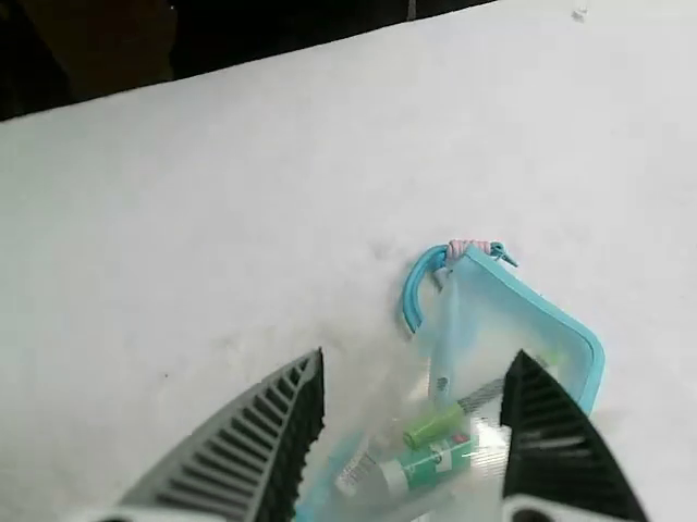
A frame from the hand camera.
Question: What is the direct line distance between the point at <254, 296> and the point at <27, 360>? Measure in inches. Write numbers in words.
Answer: six inches

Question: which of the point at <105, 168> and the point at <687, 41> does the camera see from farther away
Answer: the point at <687, 41>

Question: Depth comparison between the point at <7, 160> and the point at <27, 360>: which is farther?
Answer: the point at <7, 160>

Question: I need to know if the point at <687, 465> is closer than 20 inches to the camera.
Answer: yes

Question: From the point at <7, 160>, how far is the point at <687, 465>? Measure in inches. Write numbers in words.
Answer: twenty-two inches

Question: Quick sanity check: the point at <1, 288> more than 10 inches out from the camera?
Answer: yes

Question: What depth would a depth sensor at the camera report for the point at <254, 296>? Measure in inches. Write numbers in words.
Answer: fourteen inches

